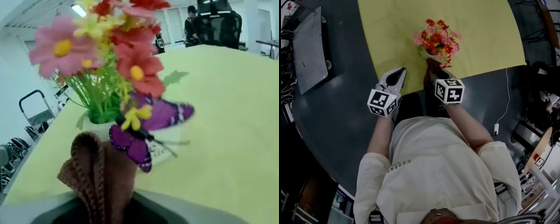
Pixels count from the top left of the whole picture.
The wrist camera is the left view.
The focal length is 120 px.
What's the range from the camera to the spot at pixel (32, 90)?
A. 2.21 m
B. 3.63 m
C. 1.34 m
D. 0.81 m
A
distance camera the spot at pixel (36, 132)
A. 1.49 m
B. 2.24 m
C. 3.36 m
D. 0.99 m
A
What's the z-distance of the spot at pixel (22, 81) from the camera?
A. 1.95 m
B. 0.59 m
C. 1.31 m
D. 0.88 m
A
